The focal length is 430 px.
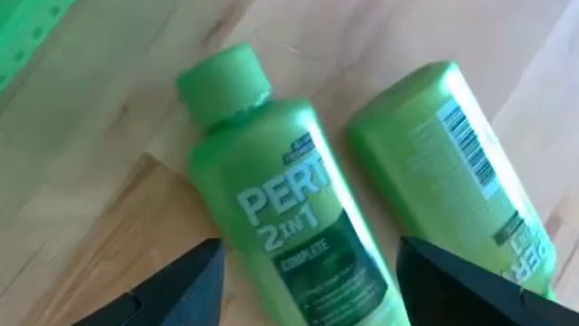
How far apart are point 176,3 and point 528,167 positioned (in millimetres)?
136

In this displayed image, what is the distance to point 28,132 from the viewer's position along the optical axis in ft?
0.378

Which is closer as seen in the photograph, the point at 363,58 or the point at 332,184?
the point at 332,184

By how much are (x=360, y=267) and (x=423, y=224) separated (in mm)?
25

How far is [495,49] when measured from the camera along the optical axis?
0.154 meters

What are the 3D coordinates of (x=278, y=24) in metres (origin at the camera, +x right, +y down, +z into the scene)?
(-0.003, -0.043, 0.133)

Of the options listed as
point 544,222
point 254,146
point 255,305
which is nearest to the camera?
point 254,146

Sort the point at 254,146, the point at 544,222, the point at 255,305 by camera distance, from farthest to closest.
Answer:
the point at 544,222 > the point at 255,305 > the point at 254,146

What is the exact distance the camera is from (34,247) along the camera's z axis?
4.58 inches

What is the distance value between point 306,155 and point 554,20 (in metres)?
0.117

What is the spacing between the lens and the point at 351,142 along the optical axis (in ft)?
0.419

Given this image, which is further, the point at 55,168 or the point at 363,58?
the point at 363,58

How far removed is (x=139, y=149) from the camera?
0.123 m

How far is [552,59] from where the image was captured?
0.160m

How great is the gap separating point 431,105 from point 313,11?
48mm

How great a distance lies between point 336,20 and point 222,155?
6.2 cm

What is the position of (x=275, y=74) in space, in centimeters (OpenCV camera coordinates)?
(-0.5, -2.7, 13.3)

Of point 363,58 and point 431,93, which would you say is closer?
point 431,93

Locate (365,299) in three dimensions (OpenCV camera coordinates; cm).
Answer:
(2.1, 3.8, 11.7)

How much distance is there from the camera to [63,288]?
11.9 cm

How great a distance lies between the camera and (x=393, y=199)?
0.419ft

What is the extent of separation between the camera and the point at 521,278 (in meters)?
0.130

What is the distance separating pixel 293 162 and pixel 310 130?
1.0 cm
